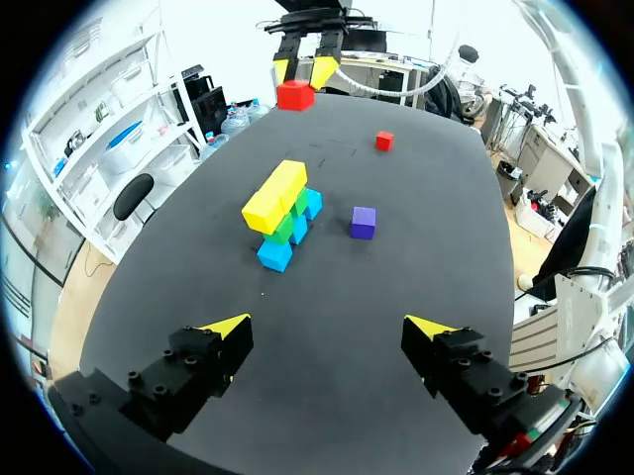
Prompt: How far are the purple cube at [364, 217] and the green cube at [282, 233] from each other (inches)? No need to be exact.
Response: About 4 inches apart.

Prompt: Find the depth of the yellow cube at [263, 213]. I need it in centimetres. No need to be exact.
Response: Its depth is about 20 centimetres.

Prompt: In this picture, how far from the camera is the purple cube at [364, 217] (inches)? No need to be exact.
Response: 10 inches, roughly.

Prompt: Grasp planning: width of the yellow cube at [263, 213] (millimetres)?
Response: I'd say 40 millimetres.

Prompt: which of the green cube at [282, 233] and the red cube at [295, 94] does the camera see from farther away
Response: I think the green cube.

